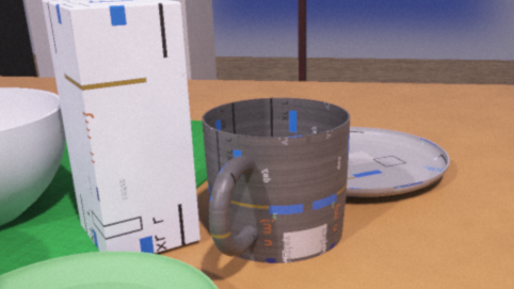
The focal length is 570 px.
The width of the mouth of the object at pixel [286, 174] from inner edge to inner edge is 86 mm.
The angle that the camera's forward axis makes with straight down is 72°.
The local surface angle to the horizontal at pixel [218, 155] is 89°.
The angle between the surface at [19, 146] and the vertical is 5°.
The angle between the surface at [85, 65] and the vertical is 0°.
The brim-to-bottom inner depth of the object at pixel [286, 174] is 70 mm.
